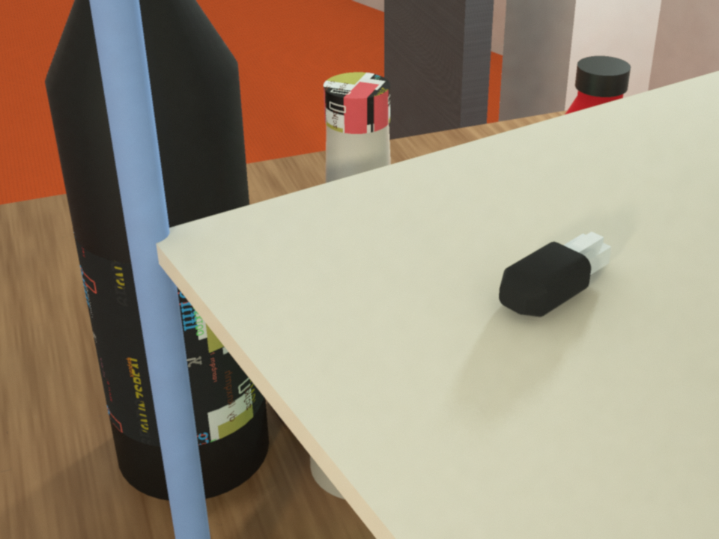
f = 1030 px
What distance separates the plug at pixel (552, 275) from the camera? Answer in a sentence. Along the camera's viewing axis, the plug at pixel (552, 275) is 0.321 meters out.
In the actual world, the spot at (293, 182) is how far from the plug at pixel (552, 275)? Answer in a sentence. The spot at (293, 182) and the plug at pixel (552, 275) sit about 0.569 meters from each other.
Give me the direct distance from the spot at (393, 179) to the spot at (657, 533). Reply in plain English. Straight-line distance, the spot at (393, 179) to the spot at (657, 533): 0.193 meters.
which of the spot at (657, 533) and the spot at (57, 345) does the camera see from farther away
Answer in a sentence. Depth comparison of the spot at (657, 533) and the spot at (57, 345): the farther is the spot at (57, 345).
